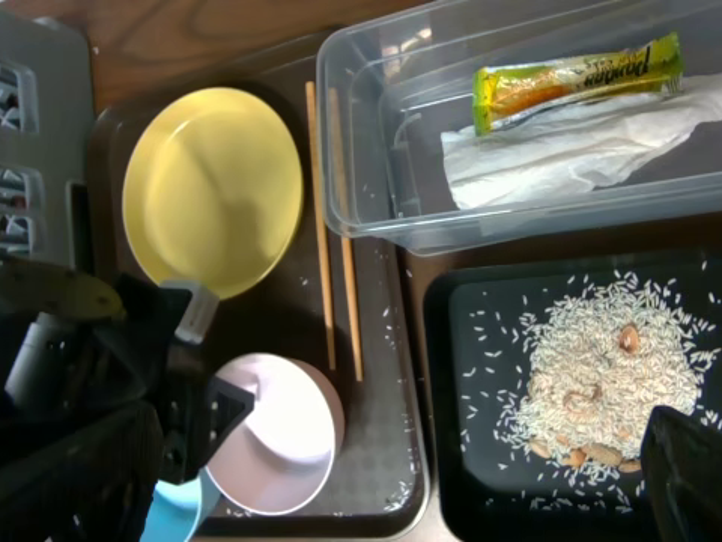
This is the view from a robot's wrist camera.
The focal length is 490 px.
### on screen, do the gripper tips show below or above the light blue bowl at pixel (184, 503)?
above

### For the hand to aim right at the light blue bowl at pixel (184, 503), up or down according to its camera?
down

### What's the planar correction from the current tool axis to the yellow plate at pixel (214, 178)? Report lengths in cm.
left by 16.6 centimeters; down by 3.7 centimeters

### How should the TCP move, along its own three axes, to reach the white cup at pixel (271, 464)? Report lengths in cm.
left by 10.2 centimeters; down by 23.5 centimeters; forward by 21.9 centimeters

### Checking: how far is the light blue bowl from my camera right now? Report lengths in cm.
42.7 centimeters

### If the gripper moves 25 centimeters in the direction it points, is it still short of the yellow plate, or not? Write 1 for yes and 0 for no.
1

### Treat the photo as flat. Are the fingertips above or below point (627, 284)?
below

